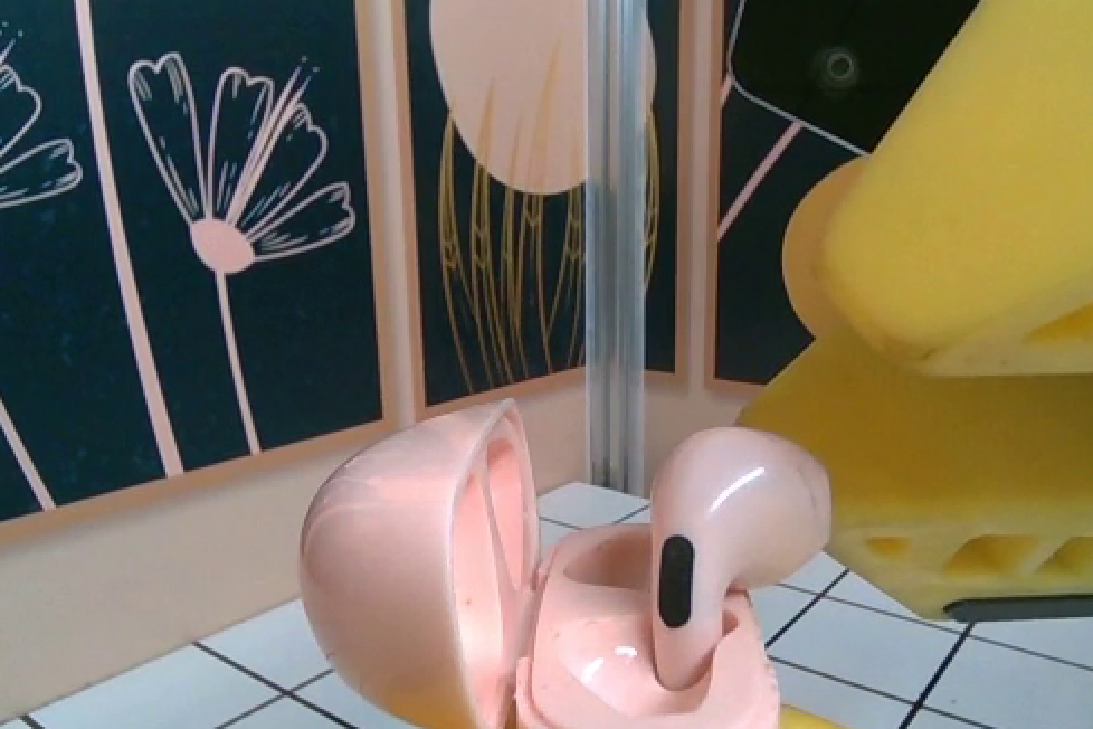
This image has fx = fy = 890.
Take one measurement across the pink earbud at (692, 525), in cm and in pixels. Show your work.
Actual size ≈ 1.4 cm
Edge pixels: (654, 489), (757, 589)
Apparent size = sqrt((757 - 654)^2 + (589 - 489)^2) = 144 px
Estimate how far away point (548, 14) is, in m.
0.744
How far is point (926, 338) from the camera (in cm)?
6.8
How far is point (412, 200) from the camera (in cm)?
65.5
